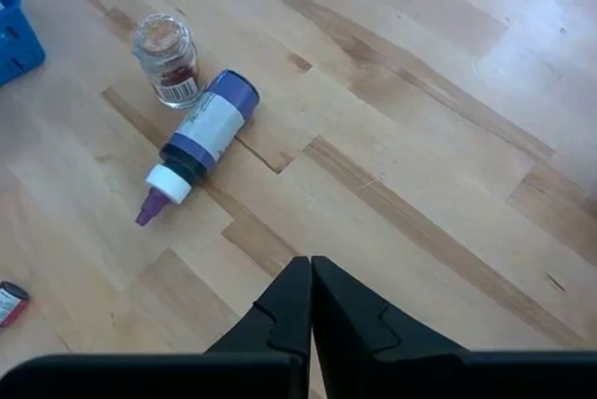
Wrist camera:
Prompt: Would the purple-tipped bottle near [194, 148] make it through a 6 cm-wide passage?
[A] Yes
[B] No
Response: A

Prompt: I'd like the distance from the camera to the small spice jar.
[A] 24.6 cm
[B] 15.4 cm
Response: A

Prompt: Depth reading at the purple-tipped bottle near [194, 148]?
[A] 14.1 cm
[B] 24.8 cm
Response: B

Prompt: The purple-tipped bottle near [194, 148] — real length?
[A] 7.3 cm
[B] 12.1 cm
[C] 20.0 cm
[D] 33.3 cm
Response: B

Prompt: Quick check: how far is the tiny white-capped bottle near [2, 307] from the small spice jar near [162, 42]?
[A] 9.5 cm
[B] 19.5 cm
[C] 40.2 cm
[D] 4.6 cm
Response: B

